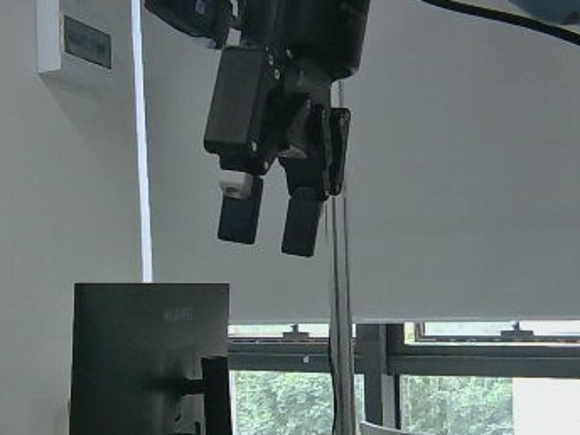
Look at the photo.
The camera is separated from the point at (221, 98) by 0.4 metres.
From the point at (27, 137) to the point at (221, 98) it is 2.2 metres.
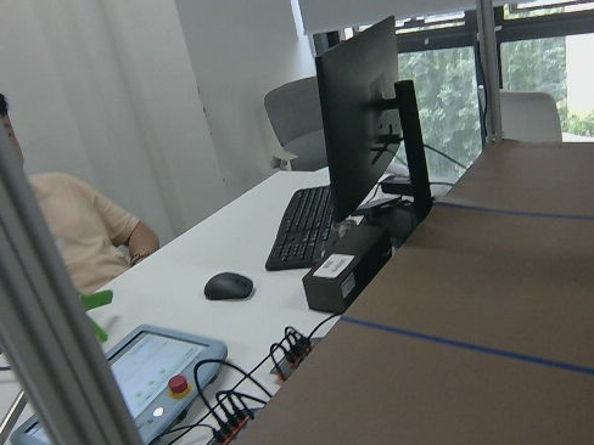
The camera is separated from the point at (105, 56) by 2.4 metres.
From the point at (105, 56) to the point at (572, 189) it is 2.0 metres.
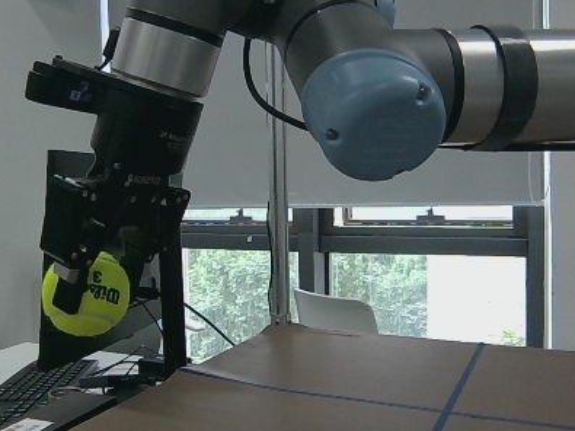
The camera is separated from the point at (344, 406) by 0.9 metres.
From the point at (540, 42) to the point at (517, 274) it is 2.3 metres.
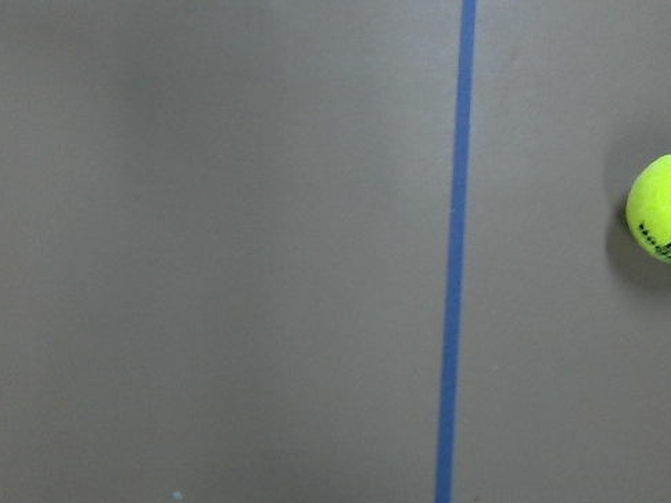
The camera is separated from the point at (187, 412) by 0.4 metres.
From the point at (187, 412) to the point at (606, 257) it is 0.3 metres.
